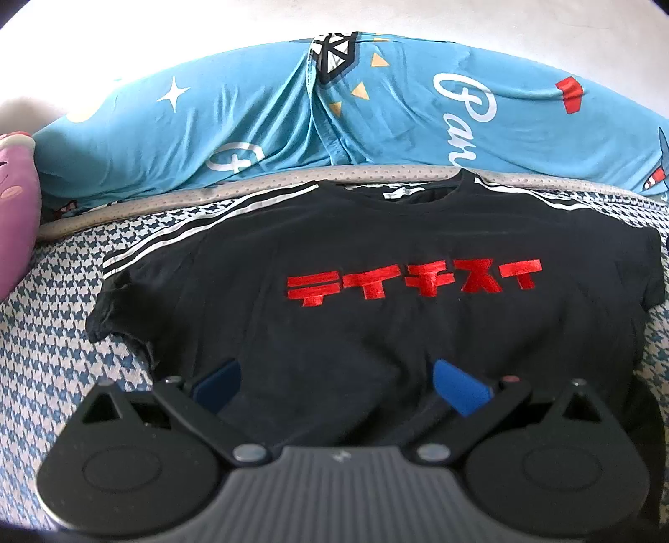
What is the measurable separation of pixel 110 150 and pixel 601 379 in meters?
0.609

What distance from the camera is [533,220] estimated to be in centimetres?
27.9

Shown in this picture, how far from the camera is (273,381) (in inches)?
7.62

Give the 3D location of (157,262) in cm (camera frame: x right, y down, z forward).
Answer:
(-17.8, -2.5, 26.3)

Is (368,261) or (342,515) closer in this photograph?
(342,515)

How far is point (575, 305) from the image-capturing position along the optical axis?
0.212m

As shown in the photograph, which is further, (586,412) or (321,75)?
(321,75)

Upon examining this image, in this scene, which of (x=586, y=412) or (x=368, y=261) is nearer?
(x=586, y=412)

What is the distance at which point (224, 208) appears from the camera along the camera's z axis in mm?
328

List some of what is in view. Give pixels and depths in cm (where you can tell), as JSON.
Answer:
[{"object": "black T-shirt", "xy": [376, 326], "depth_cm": 21.7}, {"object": "houndstooth bed cover", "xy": [54, 347]}]

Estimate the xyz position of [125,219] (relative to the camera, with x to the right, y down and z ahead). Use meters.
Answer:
(-0.292, -0.093, 0.340)

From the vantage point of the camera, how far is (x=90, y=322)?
0.185m

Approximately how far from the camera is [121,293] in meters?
0.221

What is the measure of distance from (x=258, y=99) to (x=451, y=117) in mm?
230

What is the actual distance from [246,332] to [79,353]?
0.181m

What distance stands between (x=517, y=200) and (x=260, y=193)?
283 millimetres

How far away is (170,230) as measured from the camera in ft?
0.945

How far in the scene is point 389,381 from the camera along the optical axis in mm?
190
